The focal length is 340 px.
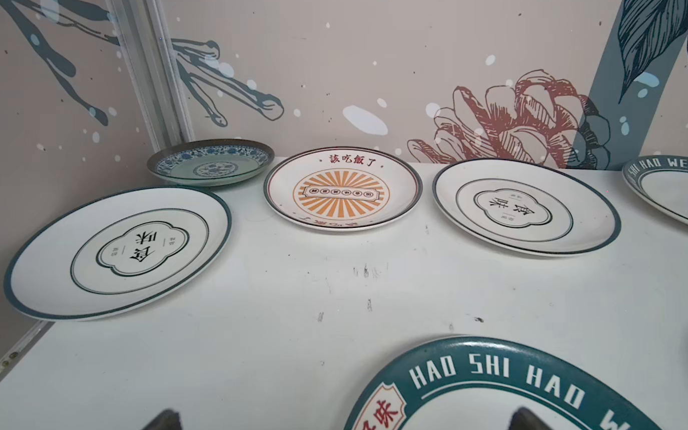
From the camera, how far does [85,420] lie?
7.67 inches

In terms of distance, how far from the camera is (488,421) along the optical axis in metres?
0.191

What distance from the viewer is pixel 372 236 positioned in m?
0.340

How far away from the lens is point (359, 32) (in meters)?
0.420

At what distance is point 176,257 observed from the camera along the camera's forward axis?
0.304 meters

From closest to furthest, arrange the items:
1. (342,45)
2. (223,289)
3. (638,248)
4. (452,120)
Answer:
(223,289)
(638,248)
(342,45)
(452,120)

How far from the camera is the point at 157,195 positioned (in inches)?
14.57

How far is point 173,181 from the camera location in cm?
38.2

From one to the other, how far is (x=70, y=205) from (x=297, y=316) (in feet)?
0.894

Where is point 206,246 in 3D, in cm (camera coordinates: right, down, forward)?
(-12.9, 2.8, 31.5)

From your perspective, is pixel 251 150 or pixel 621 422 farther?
pixel 251 150

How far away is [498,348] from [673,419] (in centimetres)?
10.4

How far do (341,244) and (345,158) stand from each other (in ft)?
0.517

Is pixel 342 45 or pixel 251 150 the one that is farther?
pixel 251 150

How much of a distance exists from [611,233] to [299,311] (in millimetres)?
296

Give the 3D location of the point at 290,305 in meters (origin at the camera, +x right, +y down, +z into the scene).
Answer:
(-0.042, 0.068, 0.267)

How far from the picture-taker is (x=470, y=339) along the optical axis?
0.222 metres

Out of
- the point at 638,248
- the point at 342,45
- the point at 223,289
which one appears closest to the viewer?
the point at 223,289

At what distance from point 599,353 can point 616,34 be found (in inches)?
14.03

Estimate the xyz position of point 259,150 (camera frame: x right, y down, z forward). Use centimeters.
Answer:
(-11.7, -8.2, 47.1)

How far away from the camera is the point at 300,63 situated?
0.443 m

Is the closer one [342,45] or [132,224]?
[132,224]

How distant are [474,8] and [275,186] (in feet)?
0.979
